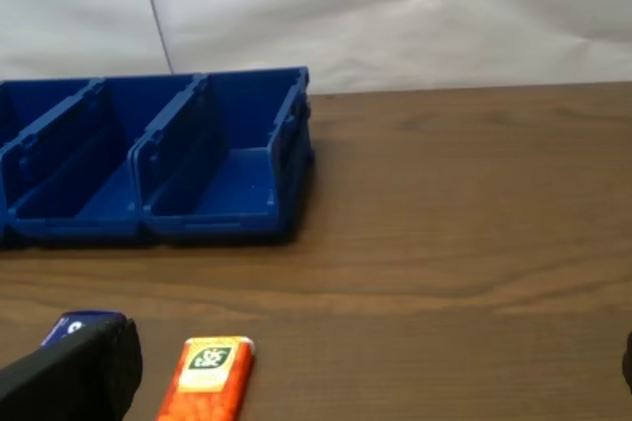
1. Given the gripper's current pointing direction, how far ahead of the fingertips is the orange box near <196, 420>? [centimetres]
8.6 centimetres or so.
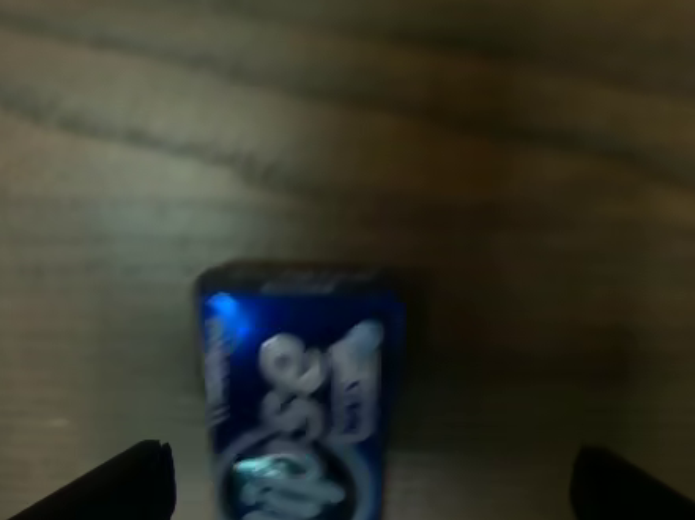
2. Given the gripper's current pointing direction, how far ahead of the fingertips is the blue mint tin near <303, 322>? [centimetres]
0.6 centimetres or so.
